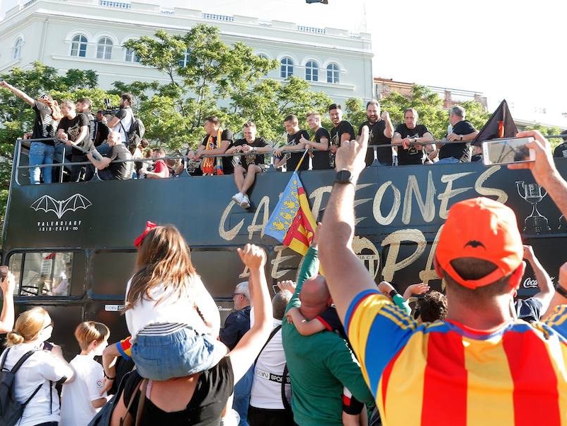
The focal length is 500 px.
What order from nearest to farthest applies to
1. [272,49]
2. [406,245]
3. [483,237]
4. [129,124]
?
[483,237] → [406,245] → [129,124] → [272,49]

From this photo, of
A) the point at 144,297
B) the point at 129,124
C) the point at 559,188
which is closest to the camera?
the point at 559,188

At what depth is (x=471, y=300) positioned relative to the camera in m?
1.22

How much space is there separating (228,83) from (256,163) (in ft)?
46.8

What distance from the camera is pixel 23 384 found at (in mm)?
3357

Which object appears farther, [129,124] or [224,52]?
[224,52]

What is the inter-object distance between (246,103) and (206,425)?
1928 cm

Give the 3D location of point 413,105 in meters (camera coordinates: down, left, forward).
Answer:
(-4.88, -5.88, 22.75)

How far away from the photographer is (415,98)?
2300 cm

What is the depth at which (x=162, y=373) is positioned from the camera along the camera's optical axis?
1839 mm

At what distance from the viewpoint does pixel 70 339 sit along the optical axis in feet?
23.5

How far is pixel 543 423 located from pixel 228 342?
3.34m

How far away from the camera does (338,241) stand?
1387 millimetres

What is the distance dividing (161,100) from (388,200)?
14132 mm

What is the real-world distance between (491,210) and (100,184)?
7.10 metres

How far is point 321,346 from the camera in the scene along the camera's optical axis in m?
2.49

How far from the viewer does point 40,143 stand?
8189 millimetres

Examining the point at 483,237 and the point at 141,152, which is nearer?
the point at 483,237

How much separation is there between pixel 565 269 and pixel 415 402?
969 millimetres

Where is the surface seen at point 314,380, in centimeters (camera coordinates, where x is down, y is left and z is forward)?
(85, -16, 256)

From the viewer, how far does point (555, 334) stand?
116 cm

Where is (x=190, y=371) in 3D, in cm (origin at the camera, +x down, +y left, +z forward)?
(59, 34, 187)

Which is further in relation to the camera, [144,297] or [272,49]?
[272,49]
